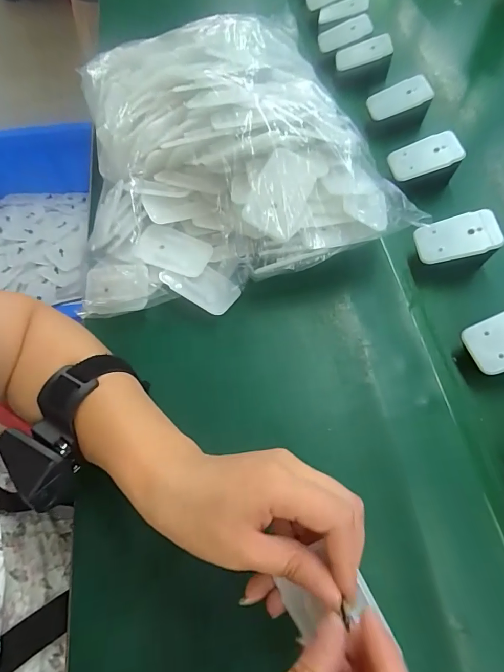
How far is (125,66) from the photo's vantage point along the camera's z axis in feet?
1.25

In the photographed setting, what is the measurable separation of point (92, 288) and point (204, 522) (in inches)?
9.85

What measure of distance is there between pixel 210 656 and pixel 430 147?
0.46 meters

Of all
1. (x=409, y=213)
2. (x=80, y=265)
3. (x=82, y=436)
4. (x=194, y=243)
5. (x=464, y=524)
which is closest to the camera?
(x=82, y=436)

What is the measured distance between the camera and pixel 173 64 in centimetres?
35.0

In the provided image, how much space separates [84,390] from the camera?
0.26m

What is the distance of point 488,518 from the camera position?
0.28 meters

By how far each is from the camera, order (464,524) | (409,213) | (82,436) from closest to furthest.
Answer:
1. (82,436)
2. (464,524)
3. (409,213)

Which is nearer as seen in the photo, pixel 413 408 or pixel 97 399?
pixel 97 399

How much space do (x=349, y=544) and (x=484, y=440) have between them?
172mm

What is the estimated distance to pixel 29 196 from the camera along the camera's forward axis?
735 mm

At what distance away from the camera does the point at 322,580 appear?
0.643 feet

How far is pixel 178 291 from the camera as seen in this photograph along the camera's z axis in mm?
349

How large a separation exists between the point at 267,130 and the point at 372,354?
0.20m

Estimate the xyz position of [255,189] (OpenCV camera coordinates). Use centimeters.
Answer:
(0.3, -12.1, 31.7)

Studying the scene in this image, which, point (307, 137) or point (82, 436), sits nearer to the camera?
point (82, 436)

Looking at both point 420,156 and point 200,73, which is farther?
point 420,156

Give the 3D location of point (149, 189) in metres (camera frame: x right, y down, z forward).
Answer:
(-0.096, -0.138, 0.362)

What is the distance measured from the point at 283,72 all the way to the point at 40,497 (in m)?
0.38

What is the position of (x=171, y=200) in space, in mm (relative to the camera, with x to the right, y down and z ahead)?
(-75, -127, 362)

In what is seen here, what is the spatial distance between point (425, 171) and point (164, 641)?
0.45 metres

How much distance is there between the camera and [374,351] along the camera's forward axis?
1.080ft

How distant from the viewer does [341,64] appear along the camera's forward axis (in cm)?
48.3
